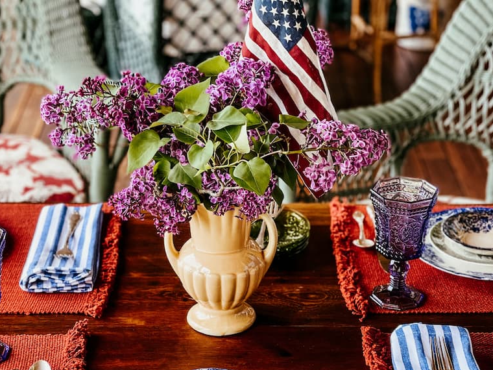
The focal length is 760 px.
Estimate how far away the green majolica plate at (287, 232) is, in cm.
131.0
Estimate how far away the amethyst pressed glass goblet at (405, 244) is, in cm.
112.4
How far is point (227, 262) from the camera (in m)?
1.060
